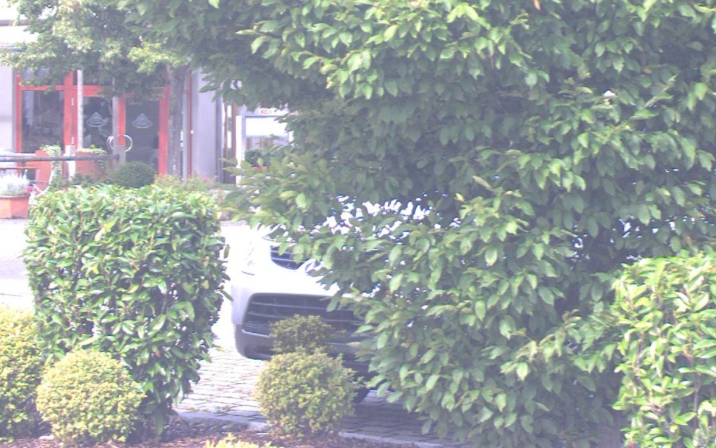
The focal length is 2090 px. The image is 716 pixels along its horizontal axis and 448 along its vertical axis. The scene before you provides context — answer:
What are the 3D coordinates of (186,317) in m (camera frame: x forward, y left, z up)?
(9.53, 0.78, -0.42)

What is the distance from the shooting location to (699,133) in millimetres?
6485

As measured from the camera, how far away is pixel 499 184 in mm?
6630

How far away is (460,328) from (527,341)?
24cm

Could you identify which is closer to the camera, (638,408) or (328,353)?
(638,408)

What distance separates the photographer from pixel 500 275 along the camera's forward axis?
21.9ft

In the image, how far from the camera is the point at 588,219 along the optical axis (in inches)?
256

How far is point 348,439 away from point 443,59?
3.35 meters

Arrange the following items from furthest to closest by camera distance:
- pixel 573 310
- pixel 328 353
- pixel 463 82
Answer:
pixel 328 353, pixel 573 310, pixel 463 82

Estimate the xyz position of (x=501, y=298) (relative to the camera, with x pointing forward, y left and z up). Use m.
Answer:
(6.58, -0.45, -0.23)

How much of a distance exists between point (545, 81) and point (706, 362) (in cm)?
98

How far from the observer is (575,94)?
6.55 metres

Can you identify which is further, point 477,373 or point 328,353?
point 328,353

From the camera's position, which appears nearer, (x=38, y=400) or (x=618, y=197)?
(x=618, y=197)

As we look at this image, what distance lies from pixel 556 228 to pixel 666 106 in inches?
24.0

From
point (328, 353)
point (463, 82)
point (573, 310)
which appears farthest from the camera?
point (328, 353)

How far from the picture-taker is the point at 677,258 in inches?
262

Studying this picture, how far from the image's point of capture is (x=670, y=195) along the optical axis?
6.69 meters

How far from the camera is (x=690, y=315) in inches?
240

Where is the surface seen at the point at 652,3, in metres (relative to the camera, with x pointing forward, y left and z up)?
(6.48, -0.92, 0.68)

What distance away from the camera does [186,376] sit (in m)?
9.58

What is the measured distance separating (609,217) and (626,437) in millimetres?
734

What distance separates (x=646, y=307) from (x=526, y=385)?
56cm
